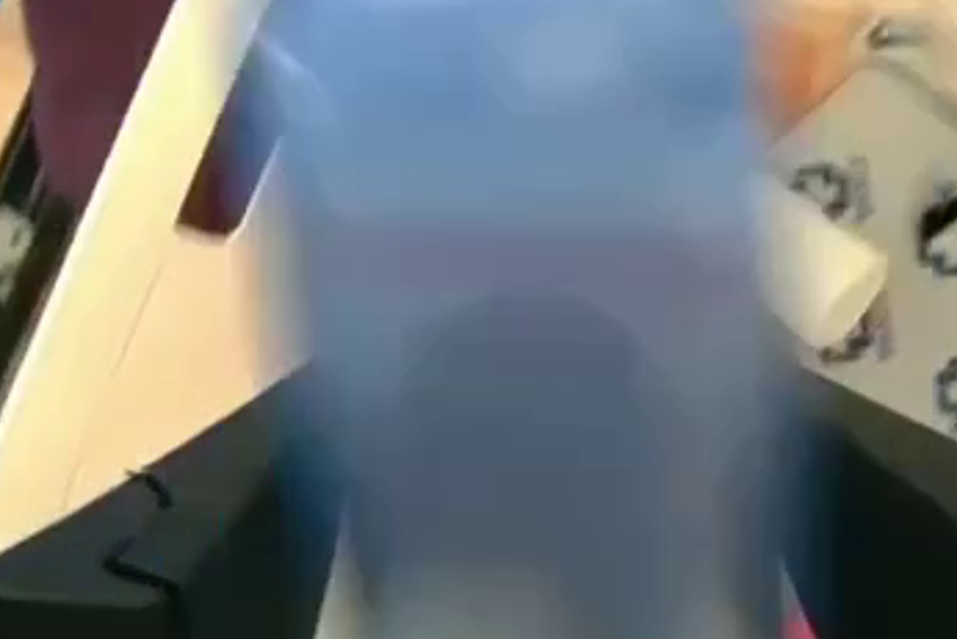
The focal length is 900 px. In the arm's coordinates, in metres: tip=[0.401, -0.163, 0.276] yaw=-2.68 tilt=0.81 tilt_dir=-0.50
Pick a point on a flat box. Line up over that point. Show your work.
Flat box: at (532, 175)
Going straight down, the gripper lands at: (572, 412)
Offset right in the image ≈ 0.012 m (measured parallel to the ground, though from here the point appears left of the landing spot)
Offset up in the image ≈ 0.017 m
Image right, in the arm's axes = (cos(yaw), sin(yaw)) = (cos(-2.68), sin(-2.68)) = (-0.895, -0.445)
Image up, in the arm's axes = (-sin(yaw), cos(yaw)) = (0.445, -0.895)
Move = offset right * image right + offset up * image up = 0.012 * (-0.895, -0.445) + 0.017 * (0.445, -0.895) = (-0.003, -0.021) m
Target = tip + move = (0.401, -0.163) + (-0.003, -0.021) = (0.398, -0.184) m
Length of the move = sqrt((-0.003)^2 + (-0.021)^2) = 0.021 m
Lined up to begin with (within 0.02 m)? 0.021 >= 0.02, so no
